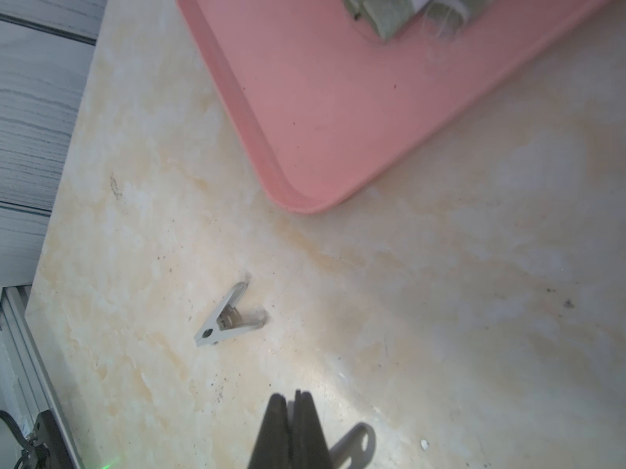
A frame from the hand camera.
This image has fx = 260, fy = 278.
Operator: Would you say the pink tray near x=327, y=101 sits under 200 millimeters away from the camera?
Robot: yes
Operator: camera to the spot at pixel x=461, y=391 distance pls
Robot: 12.1 centimeters
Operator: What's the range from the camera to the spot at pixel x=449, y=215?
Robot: 12.8 centimeters
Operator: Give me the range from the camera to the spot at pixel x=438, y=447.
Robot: 12.3 centimeters
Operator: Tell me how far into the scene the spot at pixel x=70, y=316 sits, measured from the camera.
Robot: 29.9 centimeters
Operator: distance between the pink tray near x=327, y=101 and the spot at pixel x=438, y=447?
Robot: 17.4 centimeters
